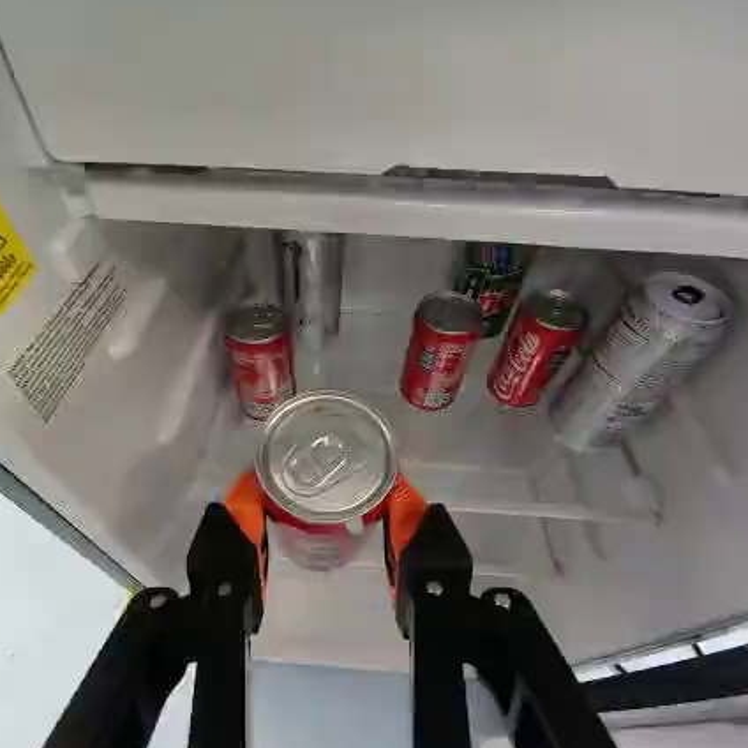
Operator: A guess about which side of the silver can near (673, 318) the drink is on turned out incorrect. Which side was guessed, left or right?
Robot: Right.
Operator: In Hebrew reading order, which of the red can near (547, 323) or the drink would be read first?
Robot: The red can.
Operator: Turn this picture through a half turn: is the silver can near (673, 318) then on the right or left of it?
Robot: Left.
